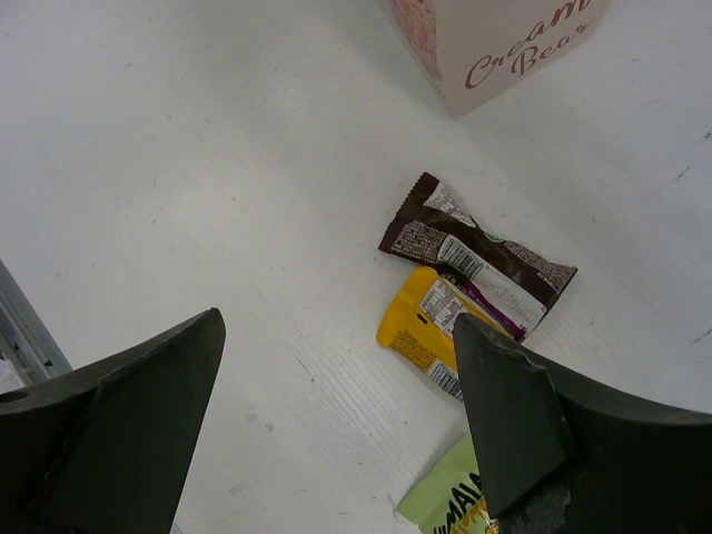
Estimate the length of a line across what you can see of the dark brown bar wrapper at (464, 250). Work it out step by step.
Real span ≈ 11.7 cm
Edge pixels: (399, 208), (552, 307)
Span in pixels = √((552 - 399)² + (307 - 208)²) = 182 px
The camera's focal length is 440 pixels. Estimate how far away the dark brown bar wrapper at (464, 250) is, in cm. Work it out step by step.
Distance from the camera = focal length · real span / span in pixels = 440 · 11.7 / 182 = 28.3 cm
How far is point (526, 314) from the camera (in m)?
0.27
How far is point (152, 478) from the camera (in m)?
0.10
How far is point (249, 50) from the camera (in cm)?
35.2
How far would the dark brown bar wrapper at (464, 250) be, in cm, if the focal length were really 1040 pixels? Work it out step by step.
Distance from the camera = focal length · real span / span in pixels = 1040 · 11.7 / 182 = 66.9 cm
